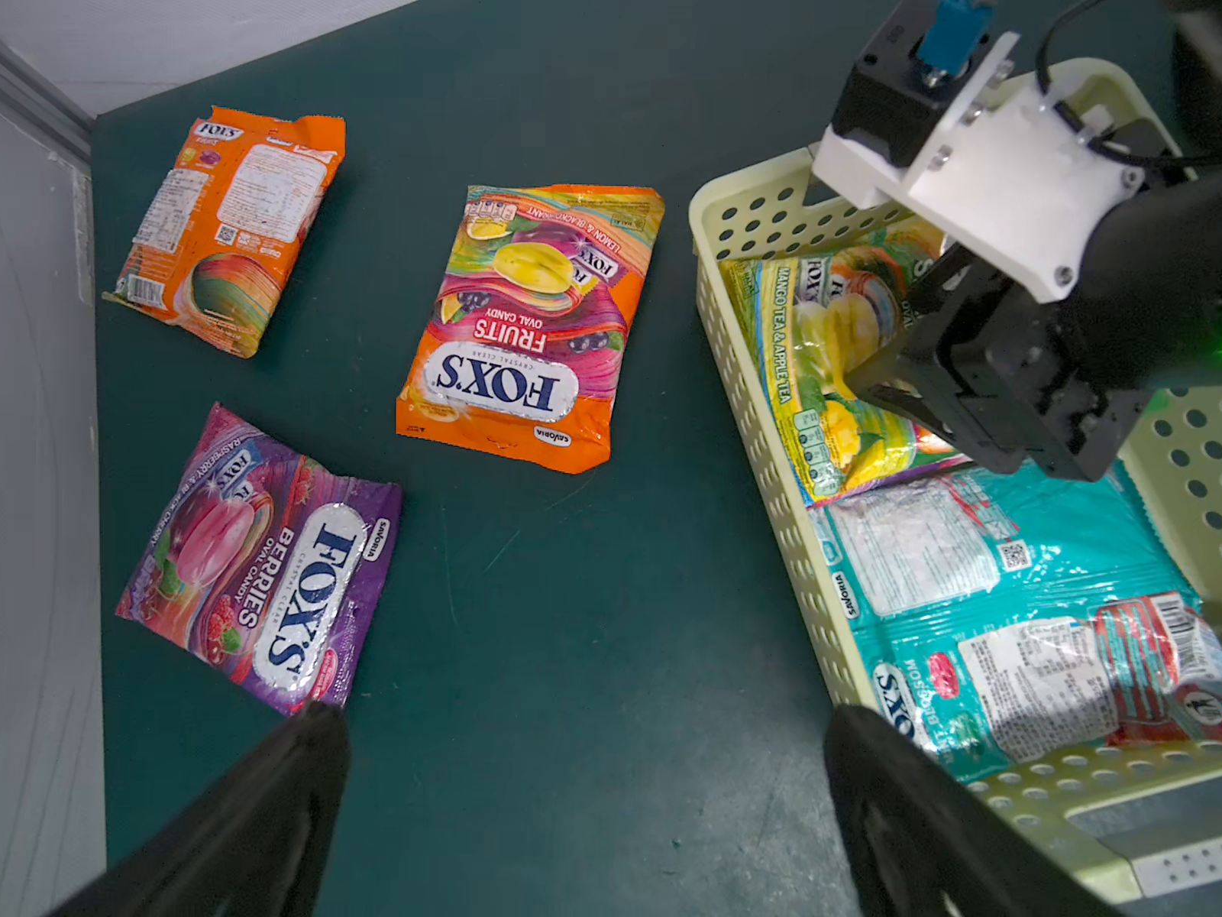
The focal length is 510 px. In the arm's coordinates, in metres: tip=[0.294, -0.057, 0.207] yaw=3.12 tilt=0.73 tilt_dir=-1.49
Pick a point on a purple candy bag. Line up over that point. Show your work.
Purple candy bag: pixel (260, 571)
Where the gripper would land: (619, 636)
Offset right in the picture: about -0.198 m
Offset up in the picture: about 0.034 m
Picture right, in the arm's axes = (cos(yaw), sin(yaw)) = (cos(3.12), sin(3.12)) = (-1.000, 0.022)
Picture up, in the arm's axes = (-sin(yaw), cos(yaw)) = (-0.022, -1.000)
Move = offset right * picture right + offset up * picture up = -0.198 * (-1.000, 0.022) + 0.034 * (-0.022, -1.000) = (0.197, -0.038) m
Goal = tip + move = (0.294, -0.057) + (0.197, -0.038) = (0.491, -0.095) m
Length of the move = sqrt(0.197^2 + (-0.038)^2) = 0.201 m
Lined up before moving (within 0.02 m)? 0.201 >= 0.02, so no
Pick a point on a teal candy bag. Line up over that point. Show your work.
Teal candy bag: pixel (1034, 638)
Where the gripper would land: (619, 636)
Offset right in the picture: about 0.206 m
Offset up in the picture: about 0.000 m
Picture right, in the arm's axes = (cos(yaw), sin(yaw)) = (cos(3.12), sin(3.12)) = (-1.000, 0.022)
Picture up, in the arm's axes = (-sin(yaw), cos(yaw)) = (-0.022, -1.000)
Move = offset right * picture right + offset up * picture up = 0.206 * (-1.000, 0.022) + 0.000 * (-0.022, -1.000) = (-0.206, 0.005) m
Goal = tip + move = (0.294, -0.057) + (-0.206, 0.005) = (0.088, -0.052) m
Length of the move = sqrt((-0.206)^2 + 0.005^2) = 0.206 m
Lined up before moving (within 0.02 m)? 0.206 >= 0.02, so no
